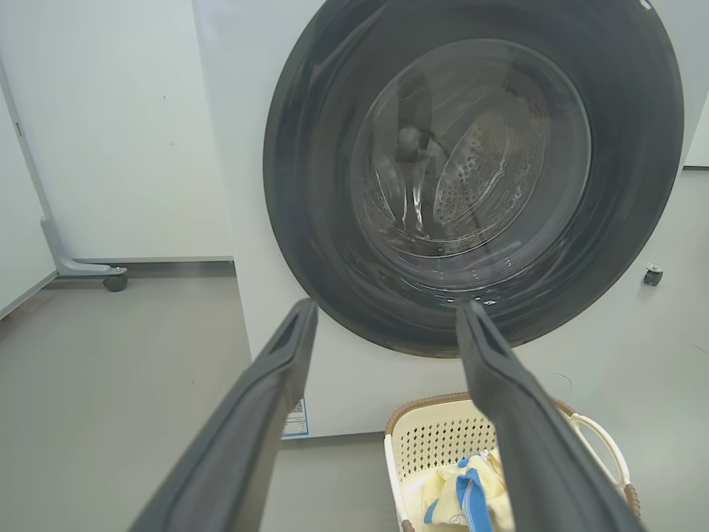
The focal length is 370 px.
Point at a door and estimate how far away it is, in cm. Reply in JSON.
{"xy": [326, 111], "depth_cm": 37.1}
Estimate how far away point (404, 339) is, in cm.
48.8
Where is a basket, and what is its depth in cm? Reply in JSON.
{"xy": [430, 421], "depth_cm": 54.8}
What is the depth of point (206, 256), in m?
1.12
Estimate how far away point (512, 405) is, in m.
0.07
